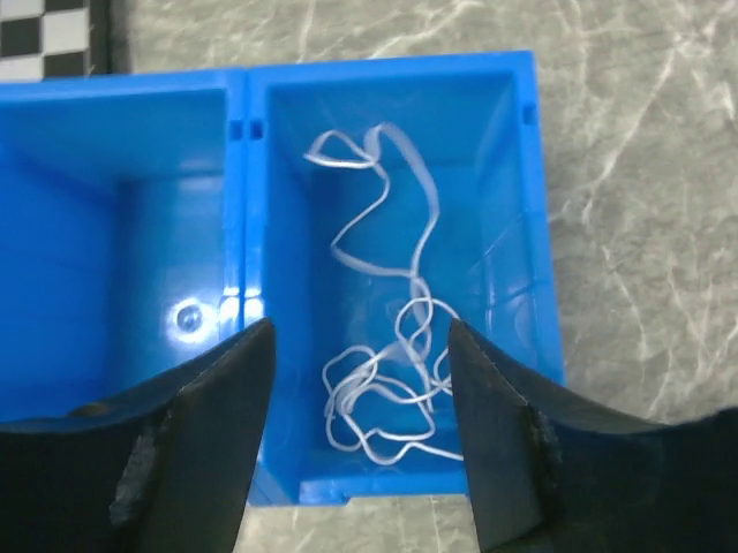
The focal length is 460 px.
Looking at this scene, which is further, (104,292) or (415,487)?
(104,292)

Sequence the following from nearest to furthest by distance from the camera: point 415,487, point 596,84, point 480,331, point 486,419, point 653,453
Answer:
point 653,453 → point 486,419 → point 415,487 → point 480,331 → point 596,84

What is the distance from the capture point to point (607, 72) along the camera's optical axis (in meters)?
0.351

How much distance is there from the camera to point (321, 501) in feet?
0.830

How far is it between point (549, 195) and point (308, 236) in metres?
0.181

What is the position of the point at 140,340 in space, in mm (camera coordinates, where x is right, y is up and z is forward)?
(-174, -48, 328)

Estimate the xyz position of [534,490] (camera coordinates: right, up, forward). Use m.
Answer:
(0.024, -0.032, 0.068)

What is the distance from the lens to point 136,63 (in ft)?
1.213

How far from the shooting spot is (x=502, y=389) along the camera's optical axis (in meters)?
0.088

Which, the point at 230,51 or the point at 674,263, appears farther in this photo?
the point at 230,51

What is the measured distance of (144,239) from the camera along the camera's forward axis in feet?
1.118

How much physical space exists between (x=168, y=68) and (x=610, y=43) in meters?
0.356

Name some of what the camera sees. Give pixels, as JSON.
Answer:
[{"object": "white cable", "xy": [390, 349]}]

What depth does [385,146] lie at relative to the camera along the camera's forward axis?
11.98 inches

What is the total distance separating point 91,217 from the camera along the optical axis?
32.1cm

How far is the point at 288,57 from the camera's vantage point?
365mm

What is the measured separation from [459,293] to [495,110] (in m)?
0.124

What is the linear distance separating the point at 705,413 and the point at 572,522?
32.2 centimetres
